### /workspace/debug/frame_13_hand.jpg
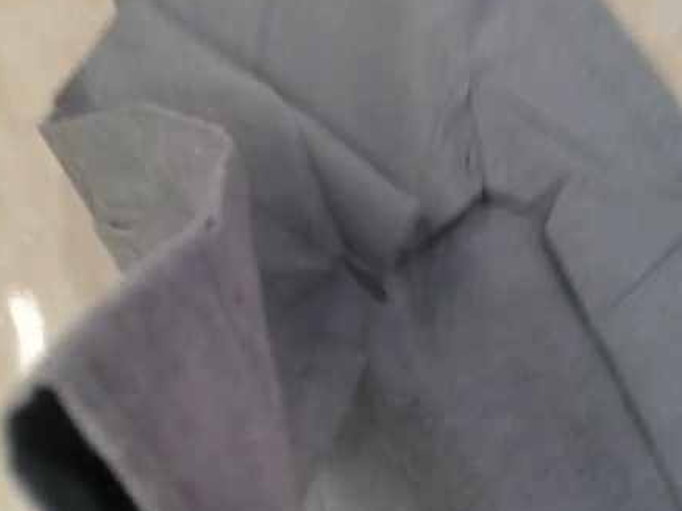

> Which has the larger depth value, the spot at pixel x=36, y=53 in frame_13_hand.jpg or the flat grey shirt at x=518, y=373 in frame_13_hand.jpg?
The spot at pixel x=36, y=53 in frame_13_hand.jpg.
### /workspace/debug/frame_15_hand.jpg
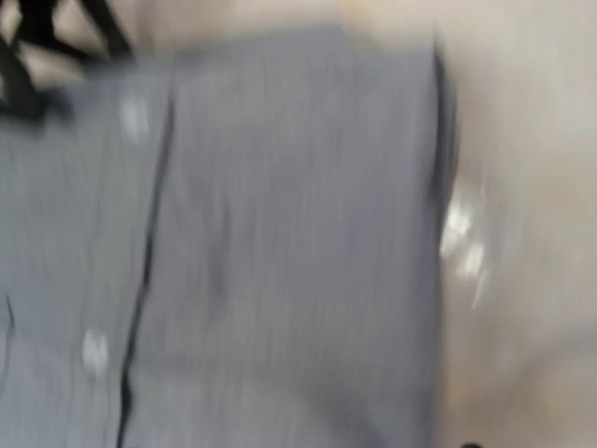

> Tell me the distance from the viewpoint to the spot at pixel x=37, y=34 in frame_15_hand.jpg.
Approximately 0.223 m.
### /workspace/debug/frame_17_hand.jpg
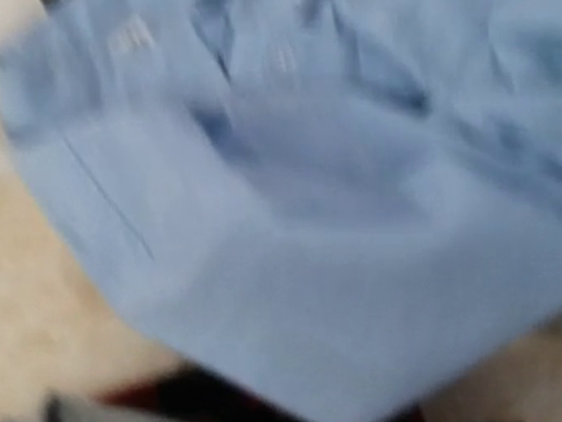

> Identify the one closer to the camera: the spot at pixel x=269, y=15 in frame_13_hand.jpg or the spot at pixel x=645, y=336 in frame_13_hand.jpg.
The spot at pixel x=645, y=336 in frame_13_hand.jpg.
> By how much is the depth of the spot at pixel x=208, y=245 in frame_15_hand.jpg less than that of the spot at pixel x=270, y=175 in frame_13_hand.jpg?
0.185 m.
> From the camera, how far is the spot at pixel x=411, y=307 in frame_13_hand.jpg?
Approximately 0.325 m.
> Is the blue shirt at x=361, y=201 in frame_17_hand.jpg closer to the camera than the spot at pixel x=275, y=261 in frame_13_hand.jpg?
Yes.
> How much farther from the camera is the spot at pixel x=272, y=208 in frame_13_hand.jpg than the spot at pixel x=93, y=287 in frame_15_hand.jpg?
0.178 m.
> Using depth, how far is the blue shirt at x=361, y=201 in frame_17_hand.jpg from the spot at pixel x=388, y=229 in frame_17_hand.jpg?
Approximately 0.018 m.
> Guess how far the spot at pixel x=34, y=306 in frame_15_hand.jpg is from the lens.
Approximately 0.170 m.
